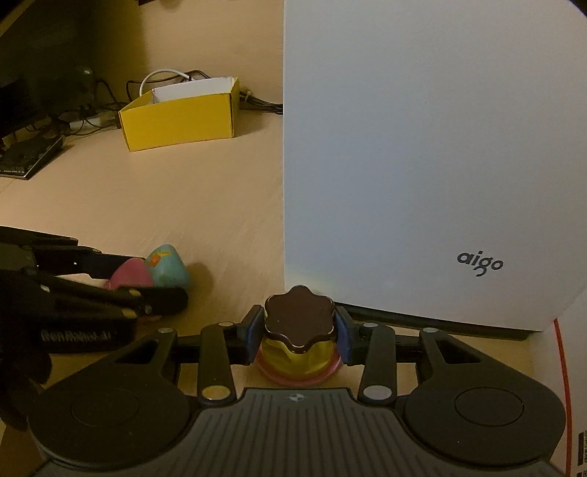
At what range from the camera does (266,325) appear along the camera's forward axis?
11.8 cm

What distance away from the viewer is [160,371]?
0.204 feet

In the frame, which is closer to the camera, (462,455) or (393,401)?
(462,455)

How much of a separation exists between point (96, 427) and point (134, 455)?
0.012 meters

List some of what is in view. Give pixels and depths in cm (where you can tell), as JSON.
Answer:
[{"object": "flower-topped toy", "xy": [299, 336], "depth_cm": 11.3}, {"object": "white computer case", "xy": [422, 165]}]

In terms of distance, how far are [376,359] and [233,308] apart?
13.2cm

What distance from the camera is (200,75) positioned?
51.2 centimetres

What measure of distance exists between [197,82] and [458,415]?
647 mm

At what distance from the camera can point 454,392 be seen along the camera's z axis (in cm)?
5.1

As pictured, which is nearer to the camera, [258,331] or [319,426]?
[319,426]

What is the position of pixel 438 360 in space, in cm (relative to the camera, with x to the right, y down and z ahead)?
(4.0, 3.1, 6.6)

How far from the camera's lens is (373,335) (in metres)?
0.089

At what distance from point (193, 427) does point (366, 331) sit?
0.233 ft

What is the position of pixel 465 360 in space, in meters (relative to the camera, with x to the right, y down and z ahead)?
(0.052, 0.033, 0.069)

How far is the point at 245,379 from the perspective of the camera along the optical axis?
0.141 metres

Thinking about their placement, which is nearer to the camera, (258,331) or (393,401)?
(393,401)

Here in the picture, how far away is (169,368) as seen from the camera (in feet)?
0.231

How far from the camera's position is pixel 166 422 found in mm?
44
